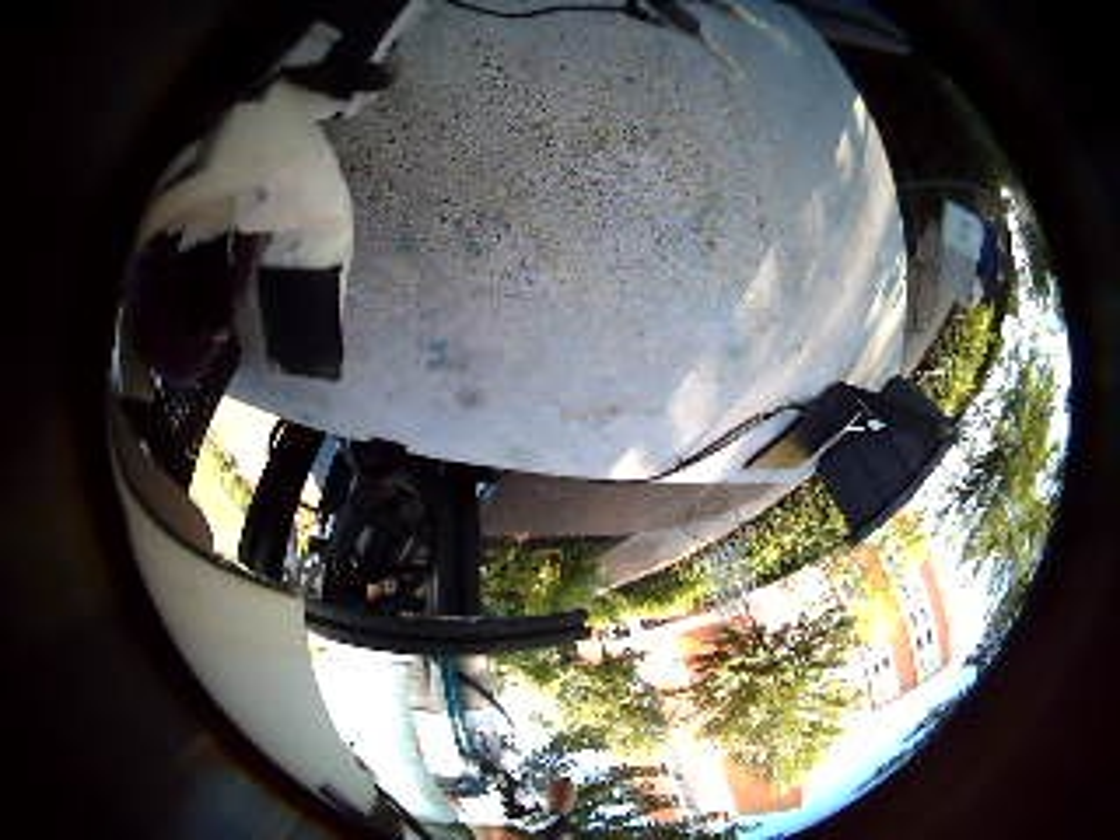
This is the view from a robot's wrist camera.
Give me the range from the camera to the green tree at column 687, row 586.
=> It's roughly 394.0 cm from the lens.
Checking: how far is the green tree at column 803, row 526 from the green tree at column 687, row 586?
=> About 233.1 cm, straight-line.
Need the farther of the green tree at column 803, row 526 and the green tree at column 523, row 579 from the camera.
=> The green tree at column 803, row 526 is the farther one.
